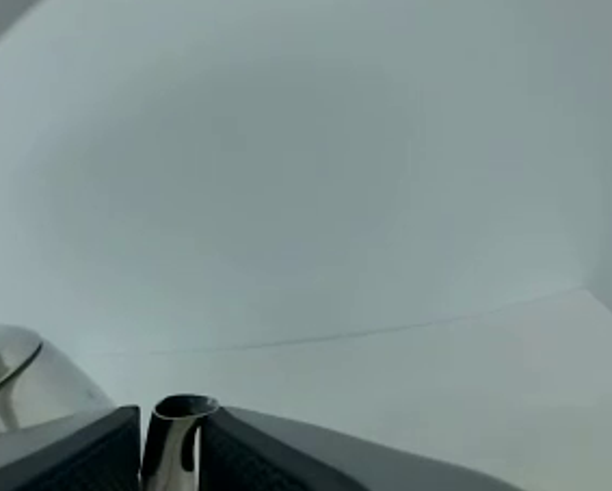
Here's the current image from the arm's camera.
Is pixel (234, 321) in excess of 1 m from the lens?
nope
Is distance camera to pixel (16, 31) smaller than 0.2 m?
nope
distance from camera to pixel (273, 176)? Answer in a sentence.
The camera is 0.358 m from pixel (273, 176).
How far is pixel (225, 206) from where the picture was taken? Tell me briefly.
0.373 m.
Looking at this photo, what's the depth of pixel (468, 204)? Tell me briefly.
0.365 m or so.
